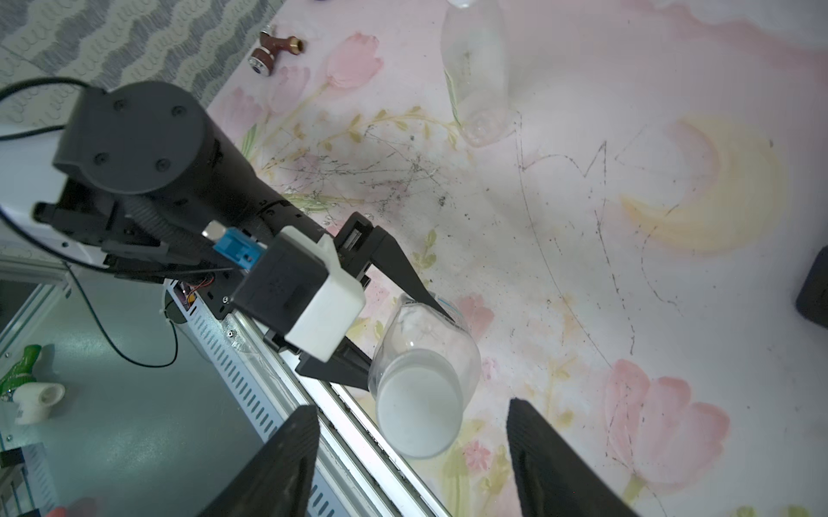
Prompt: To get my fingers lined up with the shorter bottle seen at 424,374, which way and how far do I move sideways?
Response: right by 0.5 cm

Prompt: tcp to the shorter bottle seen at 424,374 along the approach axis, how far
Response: approx. 2.9 cm

